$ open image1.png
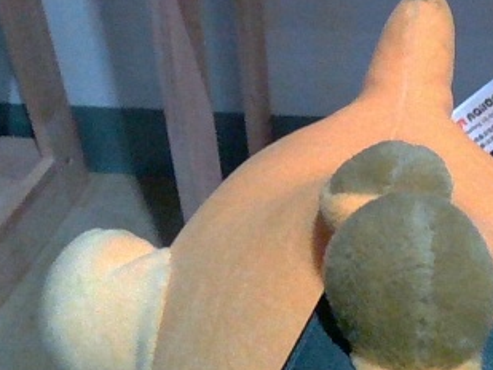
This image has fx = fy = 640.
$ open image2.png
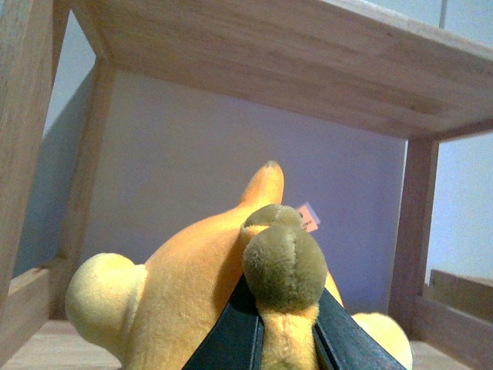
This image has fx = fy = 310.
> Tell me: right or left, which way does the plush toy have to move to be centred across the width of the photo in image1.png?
Left.
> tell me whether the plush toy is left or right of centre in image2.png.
Left.
